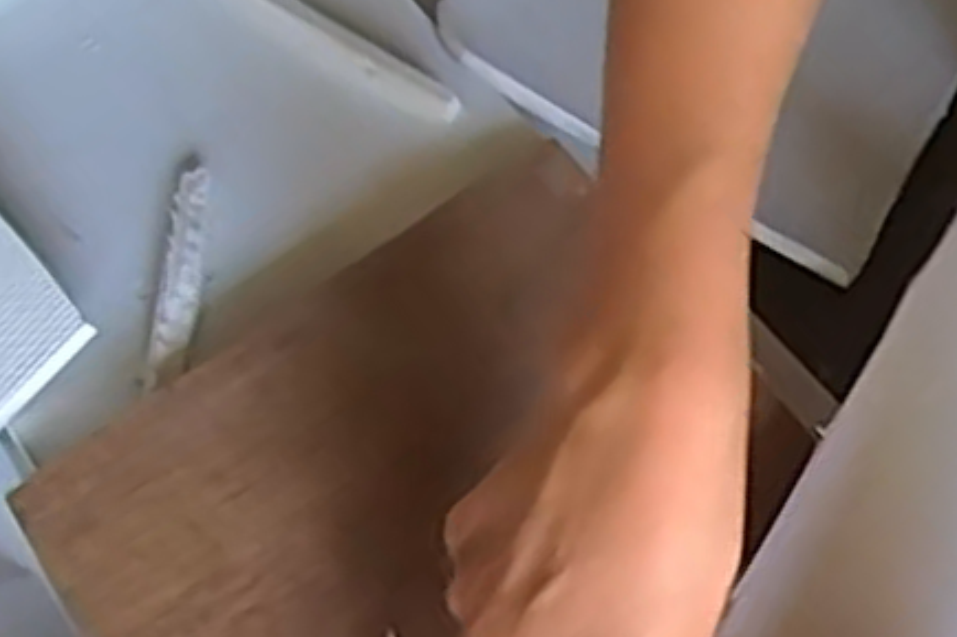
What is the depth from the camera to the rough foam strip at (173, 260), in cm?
48.1
